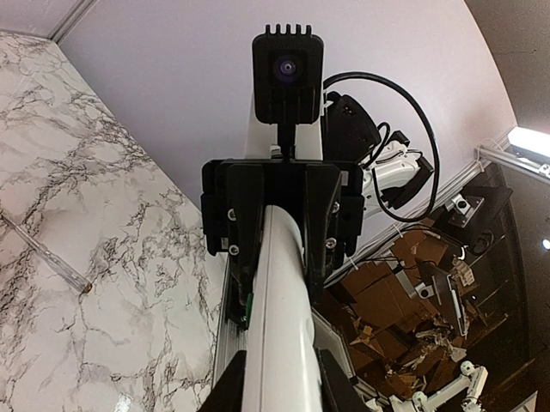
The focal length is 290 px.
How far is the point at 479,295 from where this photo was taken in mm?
3033

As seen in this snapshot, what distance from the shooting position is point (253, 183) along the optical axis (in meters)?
0.145

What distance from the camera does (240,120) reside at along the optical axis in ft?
2.130

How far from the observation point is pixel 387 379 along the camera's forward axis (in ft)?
8.719

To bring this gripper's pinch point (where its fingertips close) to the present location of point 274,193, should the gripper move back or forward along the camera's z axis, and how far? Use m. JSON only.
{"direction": "forward", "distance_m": 0.073}

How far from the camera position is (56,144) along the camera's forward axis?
1.137ft

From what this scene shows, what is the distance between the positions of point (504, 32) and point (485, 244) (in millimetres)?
2002

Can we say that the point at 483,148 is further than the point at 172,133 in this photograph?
Yes

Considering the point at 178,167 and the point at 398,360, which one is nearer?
the point at 178,167

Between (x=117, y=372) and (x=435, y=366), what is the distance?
12.426 ft

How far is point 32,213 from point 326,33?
0.668 m

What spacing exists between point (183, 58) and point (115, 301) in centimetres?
54.4

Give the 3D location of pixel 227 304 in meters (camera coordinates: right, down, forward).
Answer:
(-0.096, 0.167, 0.503)

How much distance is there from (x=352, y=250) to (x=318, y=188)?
7.1 centimetres

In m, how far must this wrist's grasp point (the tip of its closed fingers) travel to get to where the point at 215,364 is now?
0.336

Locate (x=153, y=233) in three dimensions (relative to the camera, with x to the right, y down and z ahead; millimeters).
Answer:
(-214, 37, 457)

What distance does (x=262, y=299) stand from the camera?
8.6 centimetres

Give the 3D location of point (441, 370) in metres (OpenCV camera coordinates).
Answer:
(2.022, 1.989, 2.886)

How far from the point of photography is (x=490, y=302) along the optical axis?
309.2 centimetres

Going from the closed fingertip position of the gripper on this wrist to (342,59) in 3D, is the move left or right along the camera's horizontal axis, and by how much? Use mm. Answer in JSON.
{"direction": "right", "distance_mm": 146}

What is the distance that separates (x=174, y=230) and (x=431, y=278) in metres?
0.744

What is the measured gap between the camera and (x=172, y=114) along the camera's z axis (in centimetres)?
62.7

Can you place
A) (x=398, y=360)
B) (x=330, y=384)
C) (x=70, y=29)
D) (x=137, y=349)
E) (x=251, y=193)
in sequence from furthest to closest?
(x=398, y=360)
(x=70, y=29)
(x=137, y=349)
(x=251, y=193)
(x=330, y=384)

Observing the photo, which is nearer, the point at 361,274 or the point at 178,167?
the point at 178,167

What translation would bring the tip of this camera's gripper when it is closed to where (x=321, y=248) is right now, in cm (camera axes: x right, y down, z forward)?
(1.5, -3.9, 1.8)

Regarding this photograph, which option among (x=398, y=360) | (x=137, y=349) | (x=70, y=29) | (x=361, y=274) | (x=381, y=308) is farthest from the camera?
(x=398, y=360)

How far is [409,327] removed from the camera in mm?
2773
